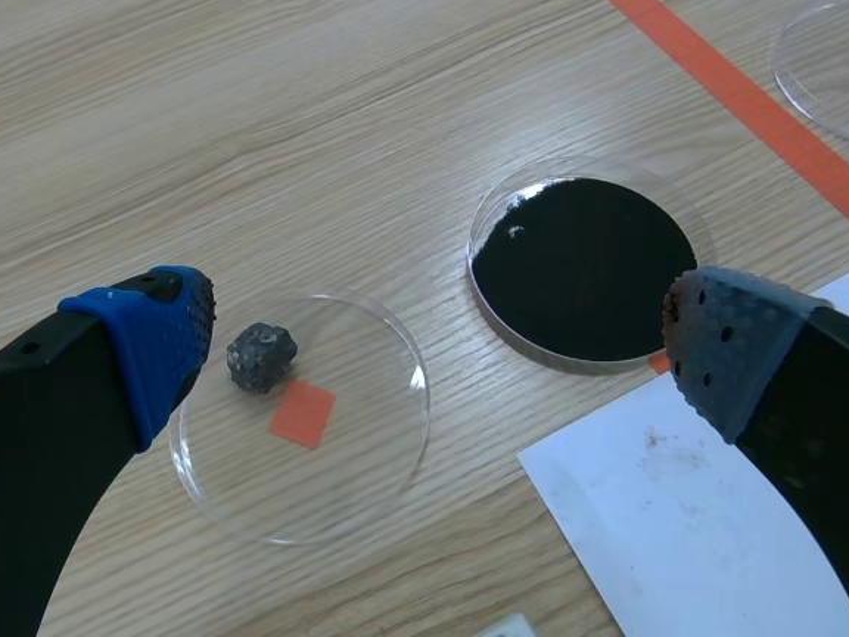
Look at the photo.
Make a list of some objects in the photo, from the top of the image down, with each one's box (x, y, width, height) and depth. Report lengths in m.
1. black powder: [473, 178, 224, 183]; 0.216 m
2. clear petri dish: [170, 290, 259, 256]; 0.194 m
3. dark gray rock: [227, 323, 71, 71]; 0.196 m
4. orange square sticker: [268, 379, 68, 71]; 0.204 m

